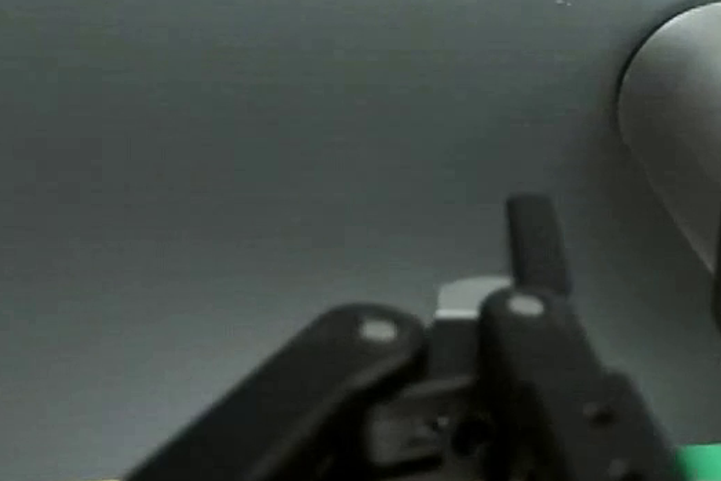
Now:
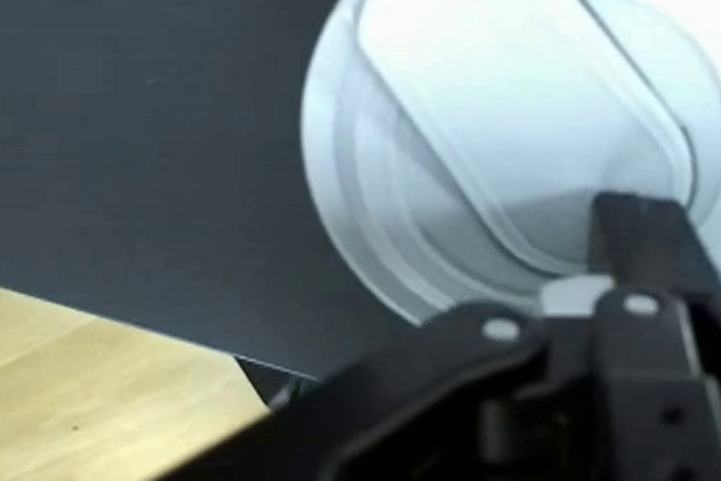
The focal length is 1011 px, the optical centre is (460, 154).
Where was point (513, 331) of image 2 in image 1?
on the gripper
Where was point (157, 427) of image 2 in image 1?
hidden
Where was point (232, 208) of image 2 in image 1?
hidden
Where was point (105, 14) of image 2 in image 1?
[440, 256]
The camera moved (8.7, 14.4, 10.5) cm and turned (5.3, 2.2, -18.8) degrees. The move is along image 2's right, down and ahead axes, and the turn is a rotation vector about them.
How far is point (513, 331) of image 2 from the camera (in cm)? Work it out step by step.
In image 1: it moves with the camera, so can't triangulate
Depth by eye ≈ 12.0 cm
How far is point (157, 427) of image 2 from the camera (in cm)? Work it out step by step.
In image 1: hidden, so can't triangulate
Depth by eye ≈ 140.7 cm
